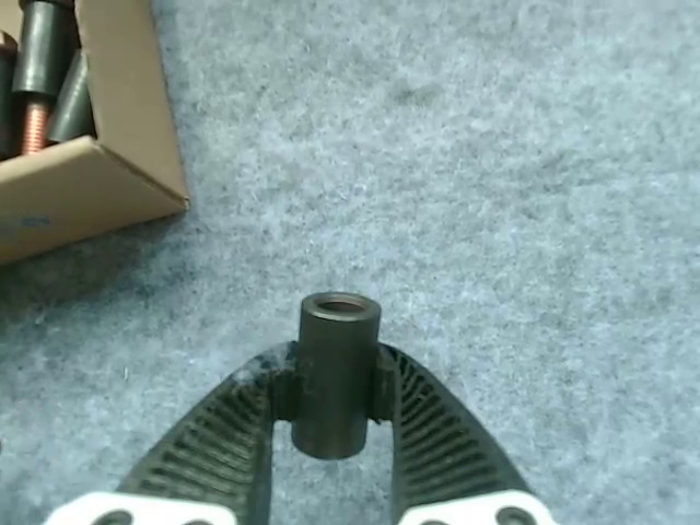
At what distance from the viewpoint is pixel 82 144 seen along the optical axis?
0.122 metres

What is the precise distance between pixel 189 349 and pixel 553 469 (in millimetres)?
118

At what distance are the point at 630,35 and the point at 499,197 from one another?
72 mm

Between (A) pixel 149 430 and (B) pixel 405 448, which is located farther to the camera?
(A) pixel 149 430

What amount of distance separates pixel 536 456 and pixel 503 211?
2.96 inches

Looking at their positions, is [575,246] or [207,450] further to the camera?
[575,246]

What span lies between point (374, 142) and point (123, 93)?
0.257 feet

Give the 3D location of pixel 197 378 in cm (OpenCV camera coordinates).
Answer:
(-5.3, 3.8, 16.0)

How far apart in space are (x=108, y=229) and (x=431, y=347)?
0.116 meters

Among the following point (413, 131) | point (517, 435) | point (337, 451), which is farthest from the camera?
point (413, 131)

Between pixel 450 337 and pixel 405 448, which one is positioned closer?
pixel 405 448

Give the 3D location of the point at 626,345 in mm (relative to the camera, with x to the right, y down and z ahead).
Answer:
(79, 25, 149)

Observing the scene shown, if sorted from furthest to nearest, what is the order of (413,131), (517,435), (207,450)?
(413,131) > (517,435) > (207,450)

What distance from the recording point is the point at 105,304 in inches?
6.63

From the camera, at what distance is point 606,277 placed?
0.153 m

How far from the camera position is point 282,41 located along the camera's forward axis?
0.180 m

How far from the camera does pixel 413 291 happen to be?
15.8 centimetres

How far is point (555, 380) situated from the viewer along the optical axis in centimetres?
14.9

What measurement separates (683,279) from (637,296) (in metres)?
0.015

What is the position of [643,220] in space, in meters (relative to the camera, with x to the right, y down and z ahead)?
(0.088, -0.013, 0.155)

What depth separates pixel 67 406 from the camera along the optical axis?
0.163 meters

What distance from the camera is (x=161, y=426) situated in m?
0.158

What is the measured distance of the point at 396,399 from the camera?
0.347ft
